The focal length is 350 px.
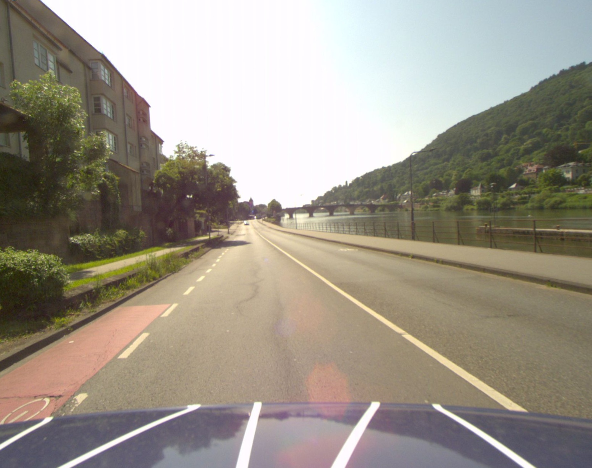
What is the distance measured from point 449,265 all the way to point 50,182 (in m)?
13.6

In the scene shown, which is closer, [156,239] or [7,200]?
[7,200]

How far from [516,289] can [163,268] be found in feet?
33.4

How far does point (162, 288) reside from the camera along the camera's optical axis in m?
9.74

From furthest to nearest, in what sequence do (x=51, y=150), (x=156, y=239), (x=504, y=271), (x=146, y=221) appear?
(x=156, y=239)
(x=146, y=221)
(x=51, y=150)
(x=504, y=271)

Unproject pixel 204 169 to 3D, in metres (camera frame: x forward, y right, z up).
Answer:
(31.41, -8.63, 5.97)

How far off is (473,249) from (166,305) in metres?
12.9

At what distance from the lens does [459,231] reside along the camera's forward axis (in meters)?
16.0

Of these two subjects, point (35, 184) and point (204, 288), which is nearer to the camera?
point (204, 288)

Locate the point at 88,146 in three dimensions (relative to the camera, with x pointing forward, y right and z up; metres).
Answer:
(12.92, -8.29, 3.46)

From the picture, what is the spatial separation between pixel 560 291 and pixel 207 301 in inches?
290

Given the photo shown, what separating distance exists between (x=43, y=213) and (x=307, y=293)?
32.3ft

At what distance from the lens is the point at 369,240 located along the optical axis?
24079mm

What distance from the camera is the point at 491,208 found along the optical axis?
242 feet

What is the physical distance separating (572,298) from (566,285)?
2.29 feet

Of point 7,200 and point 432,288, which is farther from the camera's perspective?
point 7,200

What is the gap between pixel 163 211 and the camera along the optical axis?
32.9m

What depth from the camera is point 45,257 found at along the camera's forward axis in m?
11.7

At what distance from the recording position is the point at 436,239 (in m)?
17.7

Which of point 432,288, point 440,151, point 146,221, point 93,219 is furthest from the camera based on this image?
point 146,221

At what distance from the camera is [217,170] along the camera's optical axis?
34139 millimetres

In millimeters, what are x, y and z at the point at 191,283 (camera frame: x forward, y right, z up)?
(10386, -3250, -1519)

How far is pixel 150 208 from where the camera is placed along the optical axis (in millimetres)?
28289
